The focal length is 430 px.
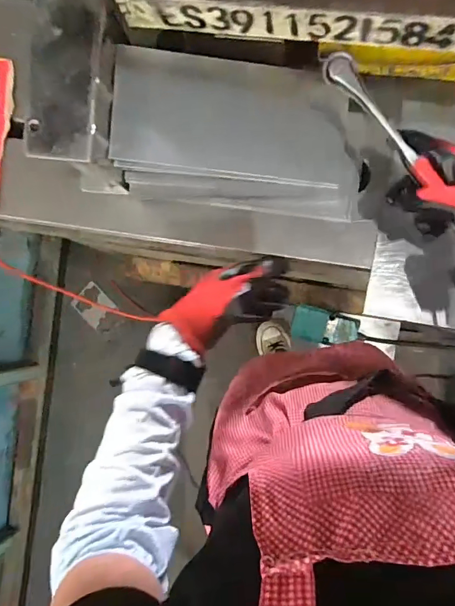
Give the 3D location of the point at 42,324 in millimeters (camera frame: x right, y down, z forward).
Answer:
(-648, 81, 1543)

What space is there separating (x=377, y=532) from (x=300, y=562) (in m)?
0.042

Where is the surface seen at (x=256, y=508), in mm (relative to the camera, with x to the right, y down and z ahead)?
(16, 114, 231)

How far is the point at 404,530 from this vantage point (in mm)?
201

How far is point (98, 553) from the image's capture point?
1.064 feet

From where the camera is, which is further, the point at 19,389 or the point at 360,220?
the point at 19,389

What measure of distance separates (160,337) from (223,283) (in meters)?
0.083

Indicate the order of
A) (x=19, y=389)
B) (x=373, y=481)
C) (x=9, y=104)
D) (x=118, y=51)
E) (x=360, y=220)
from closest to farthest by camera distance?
(x=373, y=481), (x=118, y=51), (x=360, y=220), (x=9, y=104), (x=19, y=389)

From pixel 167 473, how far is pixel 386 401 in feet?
0.782

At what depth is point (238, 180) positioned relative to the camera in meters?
0.541

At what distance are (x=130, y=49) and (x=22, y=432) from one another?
1.383 metres

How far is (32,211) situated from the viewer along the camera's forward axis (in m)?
0.618

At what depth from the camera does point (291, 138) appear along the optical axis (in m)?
0.512

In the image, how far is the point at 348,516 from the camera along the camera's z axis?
209mm

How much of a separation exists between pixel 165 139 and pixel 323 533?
0.445 metres

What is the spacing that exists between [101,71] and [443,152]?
1.141 ft

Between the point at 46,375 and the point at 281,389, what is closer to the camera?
the point at 281,389

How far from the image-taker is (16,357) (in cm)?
142.8

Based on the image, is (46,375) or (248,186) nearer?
(248,186)

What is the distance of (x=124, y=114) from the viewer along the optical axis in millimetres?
490

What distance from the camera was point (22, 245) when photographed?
58.40 inches

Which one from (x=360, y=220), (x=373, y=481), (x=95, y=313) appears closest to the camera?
(x=373, y=481)

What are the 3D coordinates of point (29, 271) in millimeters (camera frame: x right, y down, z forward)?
(-675, -102, 1514)
